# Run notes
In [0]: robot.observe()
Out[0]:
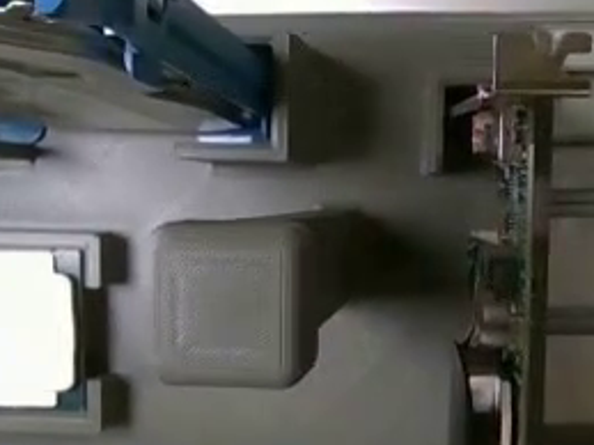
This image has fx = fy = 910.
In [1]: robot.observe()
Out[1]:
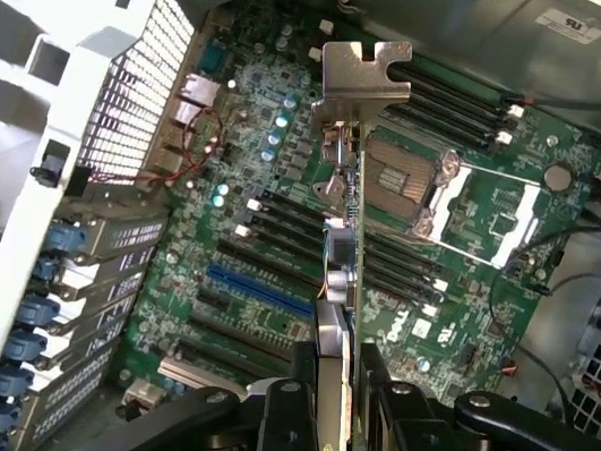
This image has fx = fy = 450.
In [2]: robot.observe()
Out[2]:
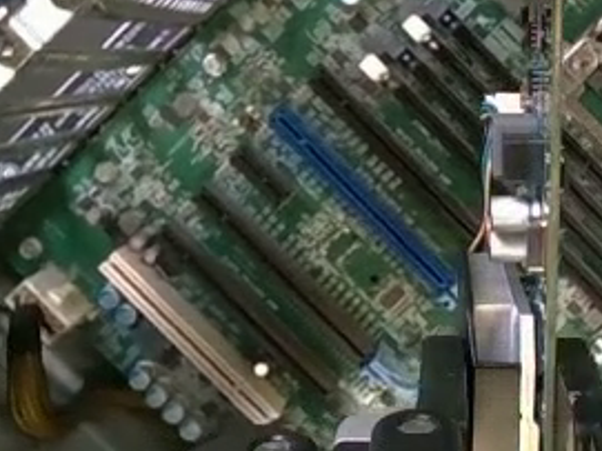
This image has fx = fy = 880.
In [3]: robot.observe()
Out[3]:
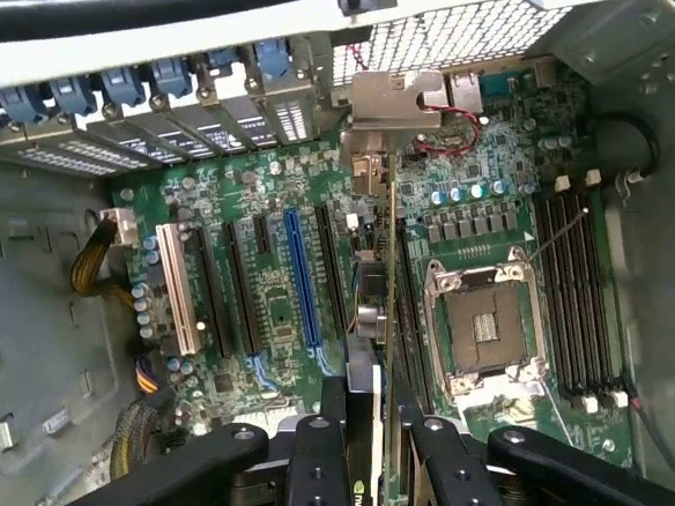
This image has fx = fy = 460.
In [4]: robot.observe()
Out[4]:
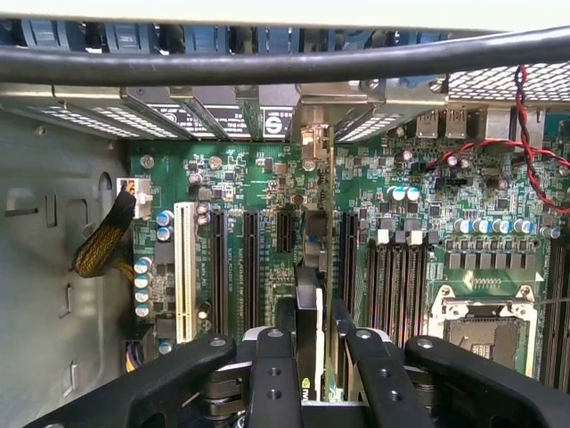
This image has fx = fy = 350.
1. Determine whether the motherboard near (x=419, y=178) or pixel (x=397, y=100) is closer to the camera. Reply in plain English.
Pixel (x=397, y=100) is closer.
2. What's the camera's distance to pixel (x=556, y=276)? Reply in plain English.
Estimated at 232 millimetres.
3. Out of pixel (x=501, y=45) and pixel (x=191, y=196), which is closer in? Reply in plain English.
Pixel (x=501, y=45) sits closer.
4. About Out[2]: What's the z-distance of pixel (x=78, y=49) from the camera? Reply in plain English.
251 millimetres, roughly.
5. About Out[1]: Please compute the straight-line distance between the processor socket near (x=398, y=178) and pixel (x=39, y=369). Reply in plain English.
Estimated: 260 millimetres.
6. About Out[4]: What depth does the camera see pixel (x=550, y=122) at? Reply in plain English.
Its depth is about 219 millimetres.
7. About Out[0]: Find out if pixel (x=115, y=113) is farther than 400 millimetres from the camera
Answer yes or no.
no
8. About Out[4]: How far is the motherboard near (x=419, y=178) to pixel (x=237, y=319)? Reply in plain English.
It comes to 148 millimetres.
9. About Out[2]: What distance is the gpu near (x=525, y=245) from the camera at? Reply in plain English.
Around 152 millimetres.
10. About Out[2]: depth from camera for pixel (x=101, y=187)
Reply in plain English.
Maybe 349 millimetres.
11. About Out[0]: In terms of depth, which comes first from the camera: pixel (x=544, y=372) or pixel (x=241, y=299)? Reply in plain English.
I'd say pixel (x=241, y=299).
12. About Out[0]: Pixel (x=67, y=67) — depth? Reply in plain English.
Estimated at 189 millimetres.
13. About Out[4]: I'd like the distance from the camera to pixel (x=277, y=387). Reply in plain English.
About 81 millimetres from the camera.
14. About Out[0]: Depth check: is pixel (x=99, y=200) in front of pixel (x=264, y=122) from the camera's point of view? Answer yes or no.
no
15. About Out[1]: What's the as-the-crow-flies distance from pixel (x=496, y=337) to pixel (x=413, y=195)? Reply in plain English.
127 millimetres or so.
